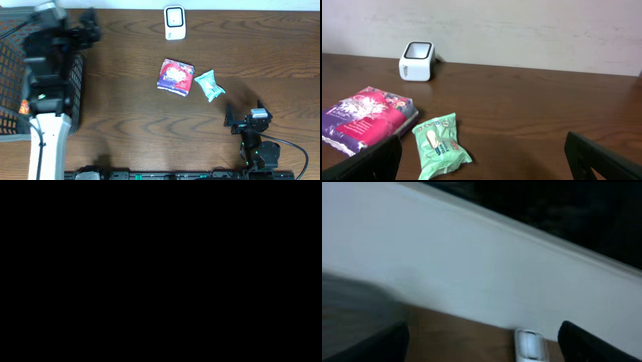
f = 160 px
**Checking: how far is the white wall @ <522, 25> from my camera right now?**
Estimated at 52.8 cm.

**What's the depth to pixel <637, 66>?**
56.8 cm or so.

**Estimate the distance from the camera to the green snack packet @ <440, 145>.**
24.4 cm or so.

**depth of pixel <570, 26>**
The depth is 52.0 cm.

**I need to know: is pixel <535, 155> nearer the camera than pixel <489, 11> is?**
Yes

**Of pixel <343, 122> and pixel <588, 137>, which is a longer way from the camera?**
pixel <588, 137>

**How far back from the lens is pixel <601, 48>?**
About 54.5 cm from the camera.

